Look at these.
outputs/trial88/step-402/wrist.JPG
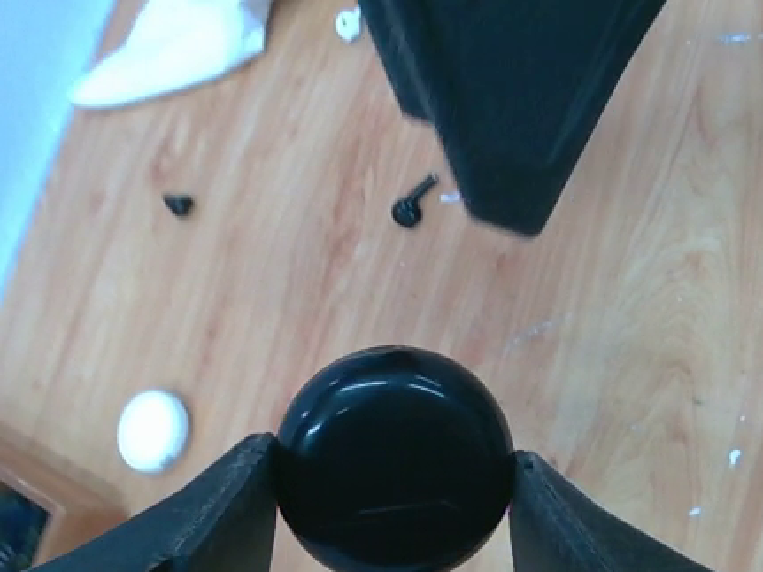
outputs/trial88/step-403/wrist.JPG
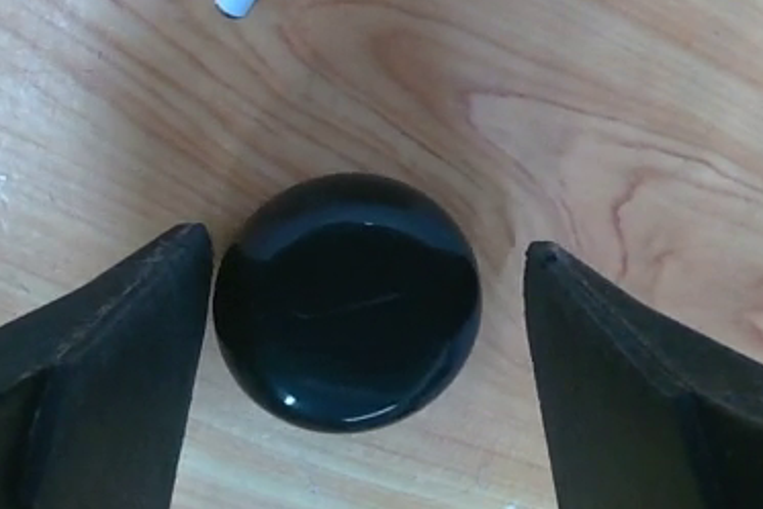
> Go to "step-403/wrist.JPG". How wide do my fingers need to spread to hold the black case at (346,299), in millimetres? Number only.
48
